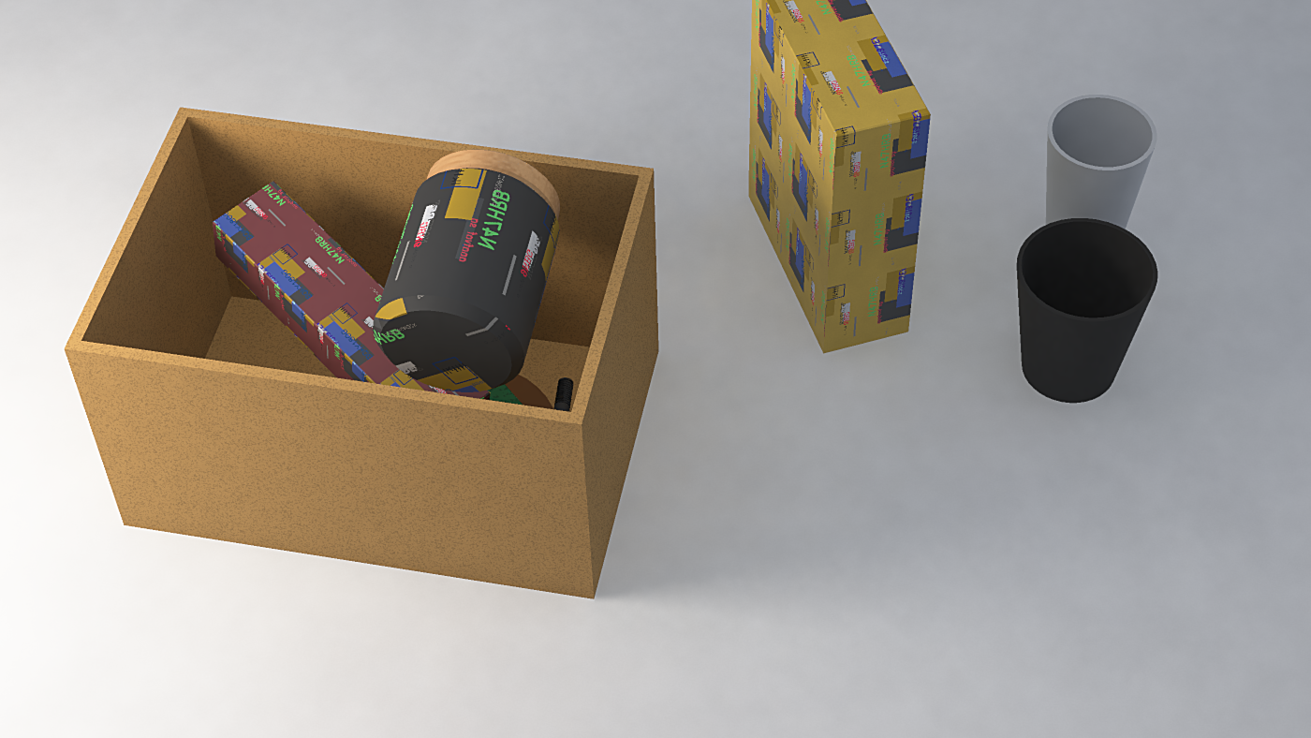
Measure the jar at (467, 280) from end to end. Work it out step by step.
Real size ≈ 14.2 cm
Edge pixels: (434, 386), (508, 155)
Size in the image = √((508 − 434)² + (386 − 155)²) = 243 px
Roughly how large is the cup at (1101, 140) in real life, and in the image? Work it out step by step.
Real size ≈ 8.3 cm
Edge pixels: (1096, 218), (1104, 95)
Size in the image = √((1104 − 1096)² + (218 − 95)²) = 123 px
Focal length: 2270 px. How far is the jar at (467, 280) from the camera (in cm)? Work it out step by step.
Depth = focal length × real size ÷ size in the image = 2270 × 14.2 ÷ 243 = 132.7 cm
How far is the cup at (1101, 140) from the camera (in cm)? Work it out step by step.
Depth = focal length × real size ÷ size in the image = 2270 × 8.3 ÷ 123 = 153.2 cm
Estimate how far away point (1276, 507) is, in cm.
140.4
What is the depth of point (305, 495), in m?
1.347
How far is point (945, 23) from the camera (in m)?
1.695
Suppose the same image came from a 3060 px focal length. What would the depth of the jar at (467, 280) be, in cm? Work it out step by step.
Depth = focal length × real size ÷ size in the image = 3060 × 14.2 ÷ 243 = 178.8 cm
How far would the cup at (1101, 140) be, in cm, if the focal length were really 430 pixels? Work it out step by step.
Depth = focal length × real size ÷ size in the image = 430 × 8.3 ÷ 123 = 29.0 cm
